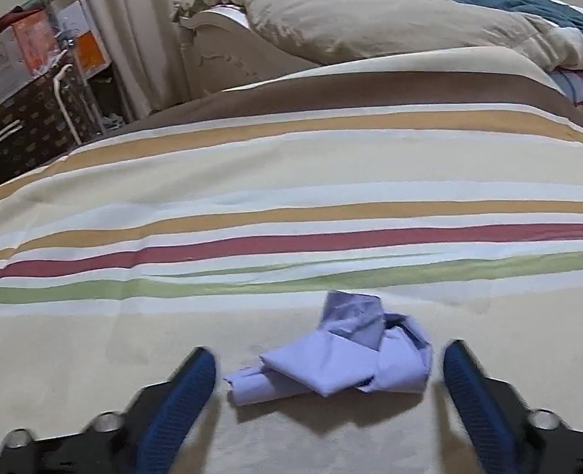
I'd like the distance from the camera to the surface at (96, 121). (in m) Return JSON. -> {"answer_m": 1.247}
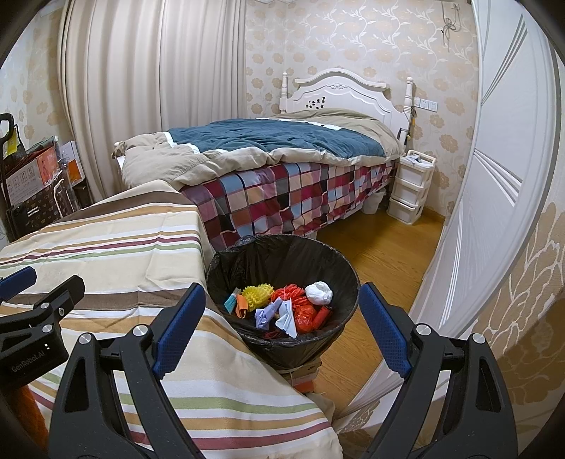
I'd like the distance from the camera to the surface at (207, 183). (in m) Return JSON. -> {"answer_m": 0.586}
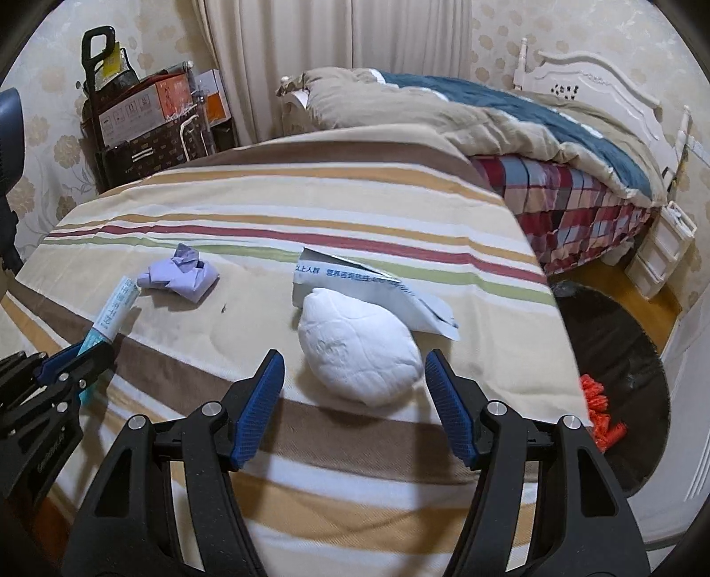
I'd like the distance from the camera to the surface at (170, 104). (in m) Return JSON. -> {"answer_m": 0.726}
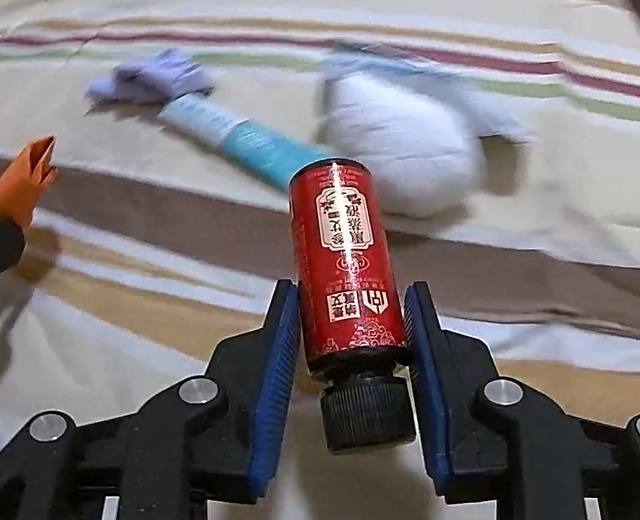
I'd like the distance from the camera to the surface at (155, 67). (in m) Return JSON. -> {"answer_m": 0.232}
